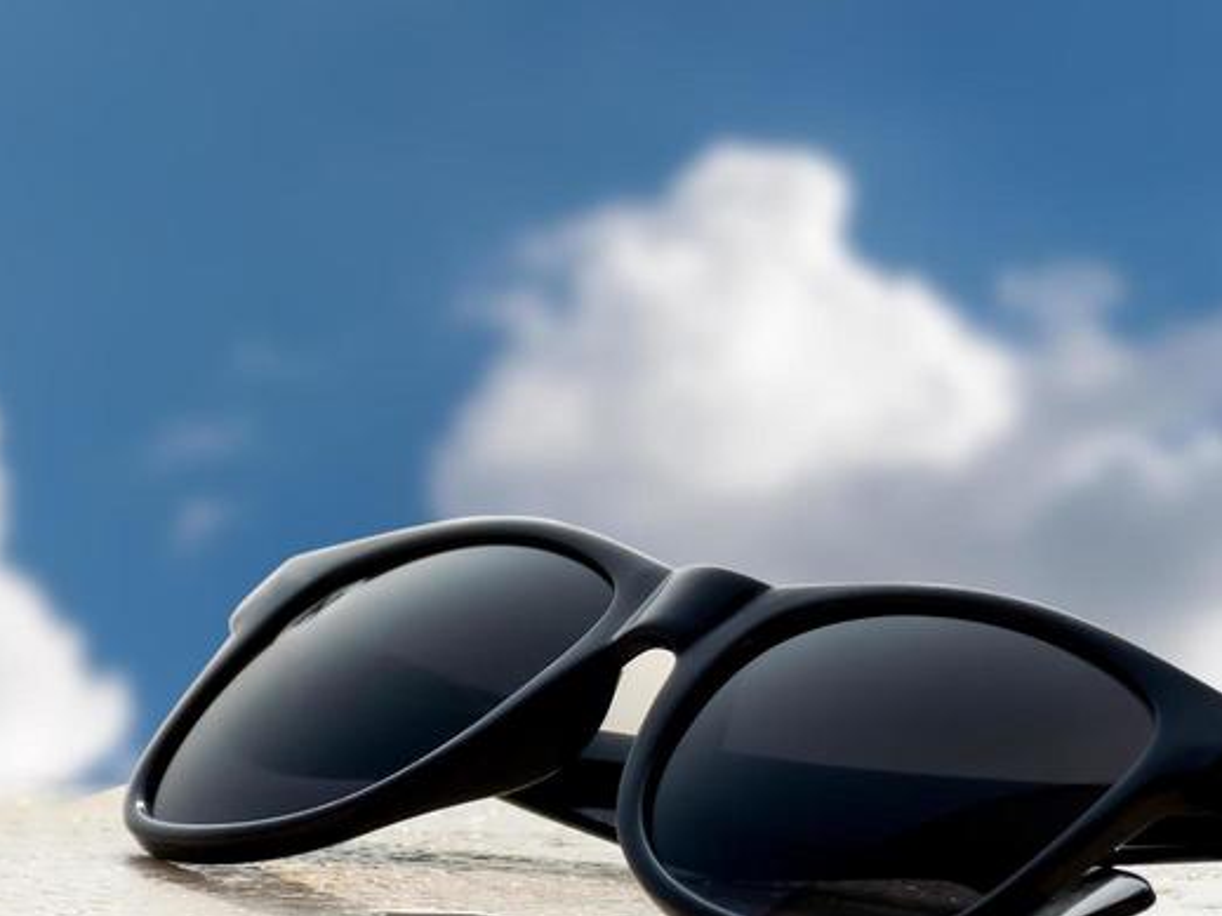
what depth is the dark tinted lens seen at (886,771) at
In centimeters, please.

about 34.8 cm

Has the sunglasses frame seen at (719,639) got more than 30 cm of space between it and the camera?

yes

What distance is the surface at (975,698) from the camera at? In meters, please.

about 0.353 m

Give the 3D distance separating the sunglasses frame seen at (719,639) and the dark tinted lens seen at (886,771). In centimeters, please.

about 3.6 cm

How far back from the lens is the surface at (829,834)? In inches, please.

about 13.4 in

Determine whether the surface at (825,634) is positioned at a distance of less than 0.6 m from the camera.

yes

